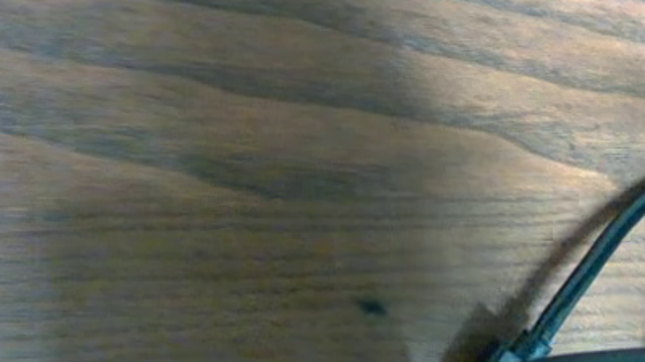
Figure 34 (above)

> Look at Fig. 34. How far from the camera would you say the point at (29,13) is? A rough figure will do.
11 cm.
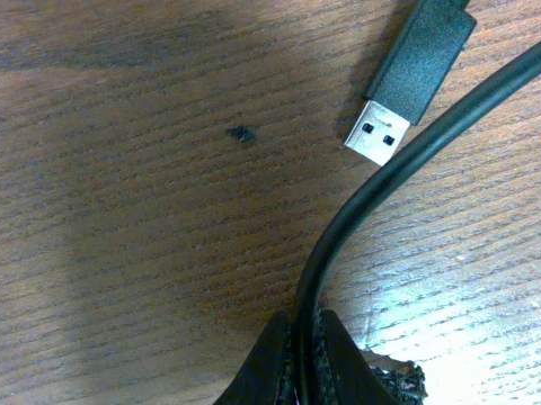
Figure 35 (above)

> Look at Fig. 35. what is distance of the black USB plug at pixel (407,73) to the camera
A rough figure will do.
9 cm.
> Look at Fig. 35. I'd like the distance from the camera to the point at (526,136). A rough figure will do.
9 cm.
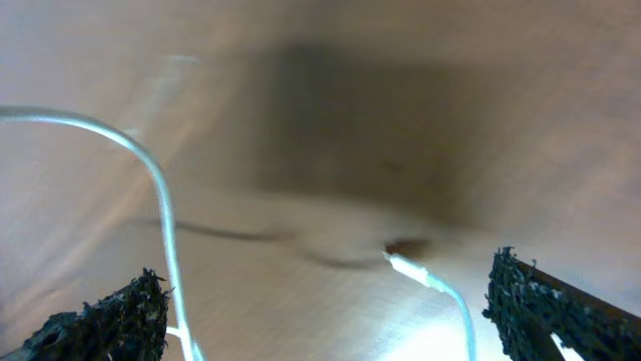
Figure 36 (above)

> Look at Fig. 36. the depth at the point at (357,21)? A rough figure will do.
17 cm.
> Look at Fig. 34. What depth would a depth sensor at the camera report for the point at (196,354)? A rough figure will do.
10 cm.
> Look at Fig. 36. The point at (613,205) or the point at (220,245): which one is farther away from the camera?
The point at (220,245).
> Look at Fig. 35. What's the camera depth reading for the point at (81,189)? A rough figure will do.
9 cm.
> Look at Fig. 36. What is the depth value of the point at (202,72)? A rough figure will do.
21 cm.
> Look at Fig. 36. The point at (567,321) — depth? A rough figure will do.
7 cm.
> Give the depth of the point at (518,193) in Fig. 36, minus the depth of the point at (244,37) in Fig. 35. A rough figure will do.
5 cm.
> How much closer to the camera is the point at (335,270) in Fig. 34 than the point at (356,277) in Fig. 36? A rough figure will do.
6 cm.
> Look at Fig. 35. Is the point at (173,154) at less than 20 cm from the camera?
Yes.
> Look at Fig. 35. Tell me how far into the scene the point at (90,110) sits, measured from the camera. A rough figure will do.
9 cm.
